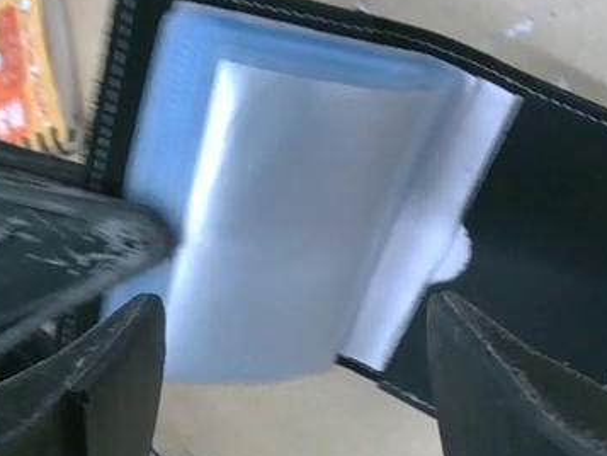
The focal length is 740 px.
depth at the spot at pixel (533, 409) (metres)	0.088
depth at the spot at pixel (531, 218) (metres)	0.188
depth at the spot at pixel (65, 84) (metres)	0.340
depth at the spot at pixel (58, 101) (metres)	0.336
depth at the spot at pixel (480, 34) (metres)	0.212
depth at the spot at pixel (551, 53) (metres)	0.199
